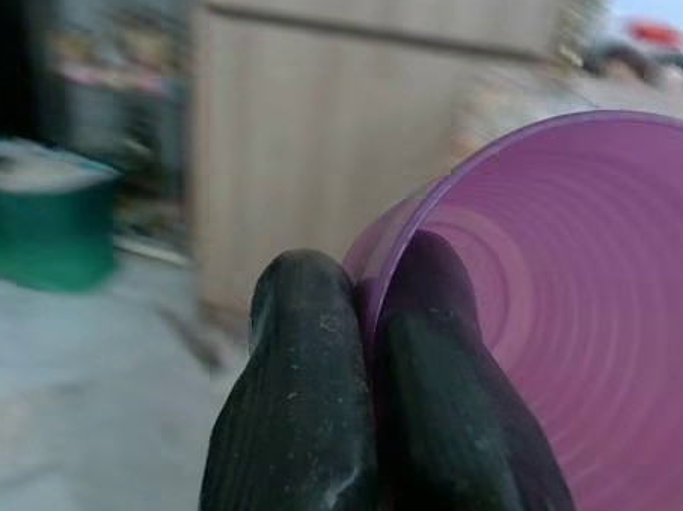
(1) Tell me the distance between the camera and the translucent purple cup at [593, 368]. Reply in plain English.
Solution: Along the camera's viewing axis, the translucent purple cup at [593, 368] is 138 millimeters out.
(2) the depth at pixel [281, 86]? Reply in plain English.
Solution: Pixel [281, 86] has a depth from the camera of 991 millimeters.
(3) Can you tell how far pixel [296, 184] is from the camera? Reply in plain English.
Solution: Pixel [296, 184] is at a depth of 1068 millimeters.
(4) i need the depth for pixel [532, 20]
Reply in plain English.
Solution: From the viewpoint of this photo, pixel [532, 20] is 870 millimeters away.
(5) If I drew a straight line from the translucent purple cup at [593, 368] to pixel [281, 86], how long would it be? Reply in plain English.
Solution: A string stretched from the translucent purple cup at [593, 368] to pixel [281, 86] would measure 918 millimeters.
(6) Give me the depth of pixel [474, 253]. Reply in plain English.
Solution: From where the picture was taken, pixel [474, 253] is about 149 millimeters away.
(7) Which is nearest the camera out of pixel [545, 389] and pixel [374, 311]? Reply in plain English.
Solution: Of the two, pixel [545, 389] and pixel [374, 311], the one nearest the camera is pixel [374, 311].
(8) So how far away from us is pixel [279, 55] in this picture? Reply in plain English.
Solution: The range from the camera to pixel [279, 55] is 968 millimeters.
